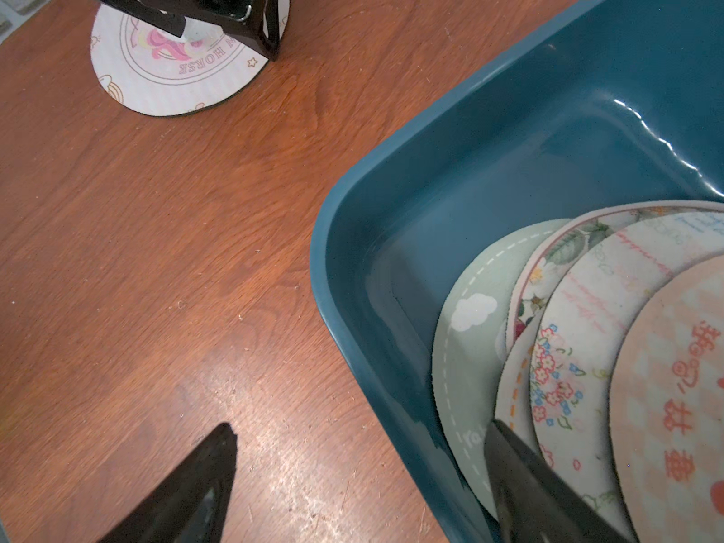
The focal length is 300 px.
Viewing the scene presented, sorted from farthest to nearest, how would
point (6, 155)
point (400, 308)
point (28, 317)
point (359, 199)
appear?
point (6, 155)
point (28, 317)
point (400, 308)
point (359, 199)

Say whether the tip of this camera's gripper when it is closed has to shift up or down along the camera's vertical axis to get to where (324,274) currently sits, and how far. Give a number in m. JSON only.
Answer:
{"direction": "up", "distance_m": 0.048}

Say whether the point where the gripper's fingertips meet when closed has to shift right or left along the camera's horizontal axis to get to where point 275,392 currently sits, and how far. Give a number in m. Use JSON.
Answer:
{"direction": "left", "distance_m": 0.055}

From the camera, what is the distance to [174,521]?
65 mm

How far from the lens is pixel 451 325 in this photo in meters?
0.18

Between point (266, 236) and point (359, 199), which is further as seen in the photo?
point (266, 236)

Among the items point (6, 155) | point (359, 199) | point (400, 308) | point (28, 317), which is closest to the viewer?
point (359, 199)

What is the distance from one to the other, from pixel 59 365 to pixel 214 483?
0.684 feet

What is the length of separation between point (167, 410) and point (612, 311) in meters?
0.26

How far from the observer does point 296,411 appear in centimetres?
18.8

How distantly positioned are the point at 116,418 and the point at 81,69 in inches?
10.13

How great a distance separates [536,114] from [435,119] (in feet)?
0.34

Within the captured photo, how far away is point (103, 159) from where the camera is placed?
23.1 cm

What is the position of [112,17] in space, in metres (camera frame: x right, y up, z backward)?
(-0.207, 0.198, -0.251)

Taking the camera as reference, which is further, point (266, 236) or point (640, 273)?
point (266, 236)

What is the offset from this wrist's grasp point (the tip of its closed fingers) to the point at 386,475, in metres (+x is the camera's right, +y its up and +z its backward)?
(0.013, -0.061, -0.082)

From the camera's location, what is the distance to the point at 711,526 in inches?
4.99

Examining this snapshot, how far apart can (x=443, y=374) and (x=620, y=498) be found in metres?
0.09

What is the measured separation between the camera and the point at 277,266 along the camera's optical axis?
0.20 metres

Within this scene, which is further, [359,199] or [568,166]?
[568,166]

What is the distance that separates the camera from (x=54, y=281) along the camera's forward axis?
8.60 inches

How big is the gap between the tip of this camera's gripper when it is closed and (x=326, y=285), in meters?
0.06

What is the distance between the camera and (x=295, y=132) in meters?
0.22

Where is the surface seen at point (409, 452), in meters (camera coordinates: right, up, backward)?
(0.018, -0.064, -0.117)

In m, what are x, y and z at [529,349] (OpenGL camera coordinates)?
(0.089, -0.038, -0.161)

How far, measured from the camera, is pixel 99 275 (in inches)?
8.50

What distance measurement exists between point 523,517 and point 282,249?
0.17m
